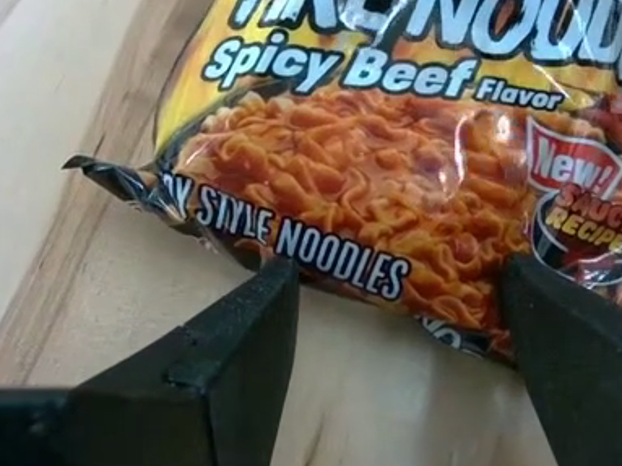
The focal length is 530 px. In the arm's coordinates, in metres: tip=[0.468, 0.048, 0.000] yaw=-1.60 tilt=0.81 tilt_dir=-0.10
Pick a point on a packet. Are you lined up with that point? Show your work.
Packet: at (442, 106)
Where the gripper would land if it went straight down: (403, 281)
Error right in the image ≈ 0.003 m
Error up in the image ≈ 0.025 m
Image right, in the arm's axes = (cos(yaw), sin(yaw)) = (cos(-1.60), sin(-1.60)) = (-0.029, -1.000)
Image up, in the arm's axes = (-sin(yaw), cos(yaw)) = (1.000, -0.029)
Move = error right × image right + error up × image up = 0.003 × (-0.029, -1.000) + 0.025 × (1.000, -0.029) = (0.025, -0.004) m
Goal = tip + move = (0.468, 0.048) + (0.025, -0.004) = (0.493, 0.044) m
Distance to move = √(0.025² + (-0.004)²) = 0.025 m
Lined up (within 0.02 m)? 0.025 ≥ 0.02, so no
